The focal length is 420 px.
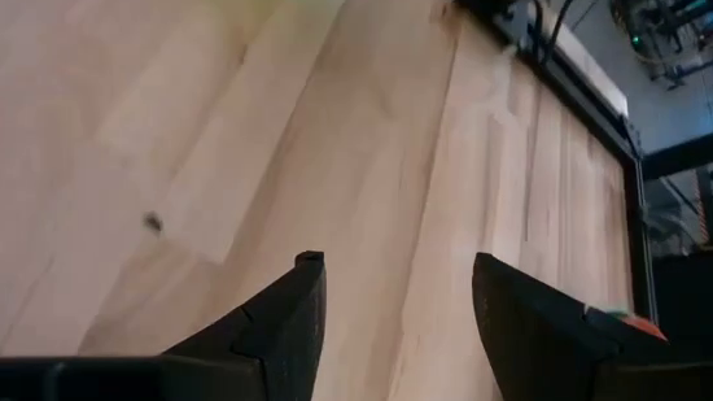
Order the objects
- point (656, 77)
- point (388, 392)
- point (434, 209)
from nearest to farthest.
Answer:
point (388, 392) → point (434, 209) → point (656, 77)

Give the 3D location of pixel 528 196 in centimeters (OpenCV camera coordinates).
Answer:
(19.5, -0.4, 47.2)

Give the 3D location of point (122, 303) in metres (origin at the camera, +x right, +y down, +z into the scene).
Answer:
(-0.118, 0.052, 0.214)

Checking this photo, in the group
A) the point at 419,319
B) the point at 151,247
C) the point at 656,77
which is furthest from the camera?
the point at 656,77

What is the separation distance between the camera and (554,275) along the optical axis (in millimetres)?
458

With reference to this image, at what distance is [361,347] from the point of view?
289 millimetres

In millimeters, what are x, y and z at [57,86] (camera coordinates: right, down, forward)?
(-159, -61, 224)

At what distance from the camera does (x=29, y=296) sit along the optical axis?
0.634 feet

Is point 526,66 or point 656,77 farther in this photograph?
point 656,77

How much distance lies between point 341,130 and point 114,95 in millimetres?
157

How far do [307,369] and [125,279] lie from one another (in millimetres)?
173

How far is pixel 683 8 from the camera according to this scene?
3.961m

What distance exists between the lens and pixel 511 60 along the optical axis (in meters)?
0.539

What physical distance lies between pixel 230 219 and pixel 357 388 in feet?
0.453

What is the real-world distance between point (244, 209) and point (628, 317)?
0.393 meters

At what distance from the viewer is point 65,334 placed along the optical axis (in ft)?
0.647

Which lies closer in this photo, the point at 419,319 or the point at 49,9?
the point at 49,9

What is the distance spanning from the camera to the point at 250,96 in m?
0.293

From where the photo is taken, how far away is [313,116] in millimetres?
321

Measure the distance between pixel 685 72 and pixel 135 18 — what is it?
5.251 m

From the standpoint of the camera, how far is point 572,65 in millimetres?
613

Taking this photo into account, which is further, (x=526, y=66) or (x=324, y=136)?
(x=526, y=66)

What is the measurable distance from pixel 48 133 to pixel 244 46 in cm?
13.8
